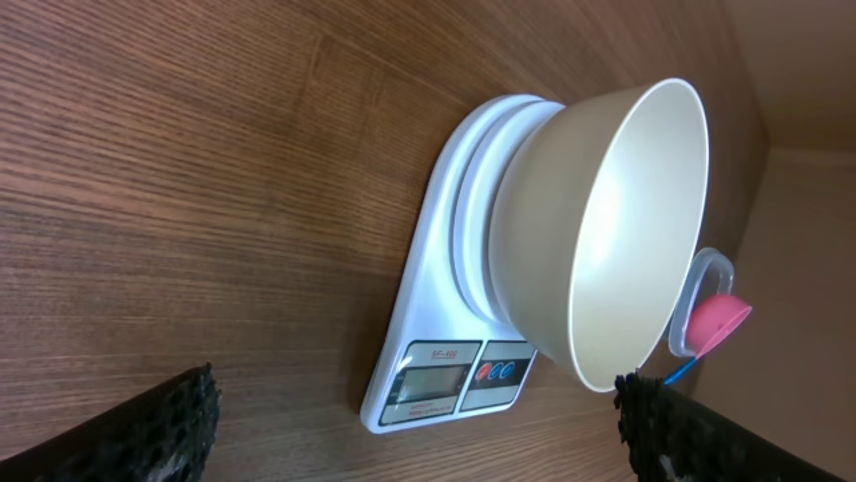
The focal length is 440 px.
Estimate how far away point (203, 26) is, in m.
0.16
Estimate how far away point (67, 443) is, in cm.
6.0
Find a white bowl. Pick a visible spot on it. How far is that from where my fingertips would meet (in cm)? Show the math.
Where the fingertips would meet: at (424, 396), depth ~ 9.5 cm
White bowl: at (622, 248), depth ~ 30.2 cm
Ahead = object depth - fingertip depth = 30.2 - 9.5 = 20.7 cm
Right of the fingertips ~ 13.6 cm
Down from the fingertips ~ -3.0 cm
Total distance = sqrt(ahead**2 + right**2 + down**2) = sqrt(20.7**2 + 13.6**2 + (-3.0)**2) = 24.9 cm
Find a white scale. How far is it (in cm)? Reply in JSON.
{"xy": [452, 366], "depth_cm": 27.3}
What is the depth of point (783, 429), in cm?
78.0
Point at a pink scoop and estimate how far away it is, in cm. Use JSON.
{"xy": [720, 313], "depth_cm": 47.3}
